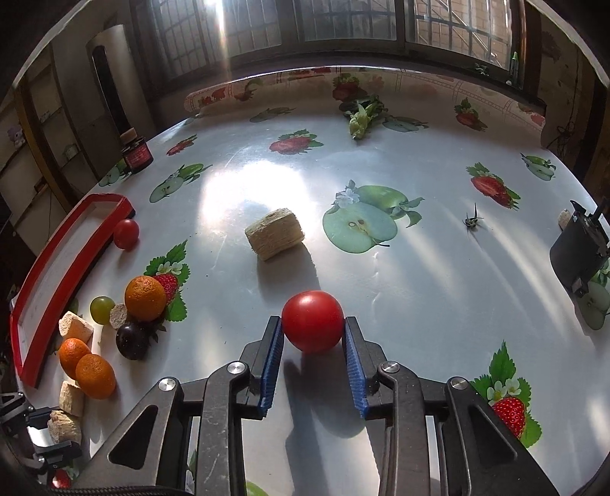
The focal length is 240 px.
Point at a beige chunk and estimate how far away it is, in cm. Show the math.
Pixel: (275, 233)
Edges: (251, 246), (298, 220)
Apparent span = sqrt((298 - 251)^2 + (246 - 220)^2) = 54 px
True span: about 3.7 cm
Depth = focal length * true span / apparent span = 240 * 3.7 / 54 = 16.4 cm
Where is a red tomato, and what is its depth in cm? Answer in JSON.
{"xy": [313, 321], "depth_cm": 10.7}
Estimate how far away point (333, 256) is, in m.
0.17
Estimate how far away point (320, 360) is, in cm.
12.5
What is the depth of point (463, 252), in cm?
15.8
